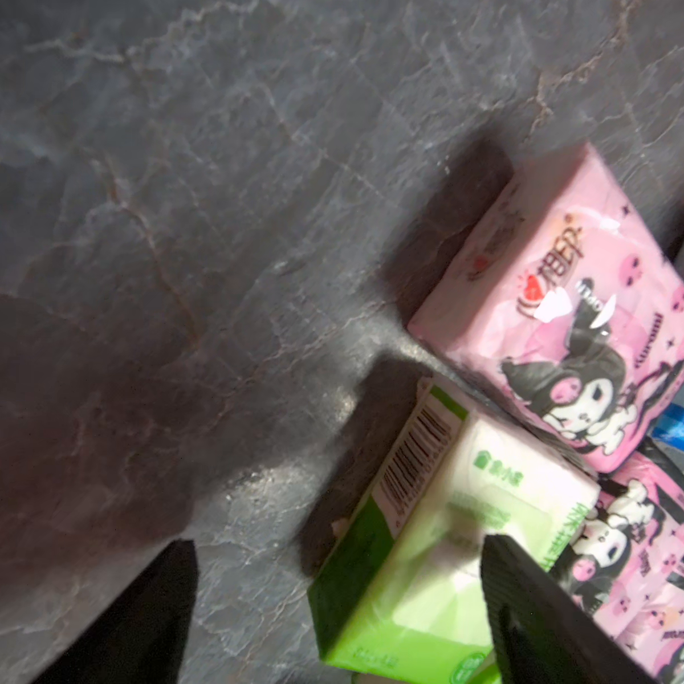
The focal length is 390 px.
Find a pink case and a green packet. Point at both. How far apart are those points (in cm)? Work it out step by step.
Pink case: at (558, 312), depth: about 8.9 cm
Green packet: at (467, 480), depth: about 9.3 cm
Difference across the image: about 4.3 cm
Depth difference = 9.3 - 8.9 = 0.4 cm
Total distance = sqrt(difference across the image^2 + depth difference^2) = sqrt(4.3^2 + 0.4^2) = 4.3 cm
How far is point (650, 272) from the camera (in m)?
0.094
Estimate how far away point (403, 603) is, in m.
0.098
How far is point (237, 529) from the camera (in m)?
0.111
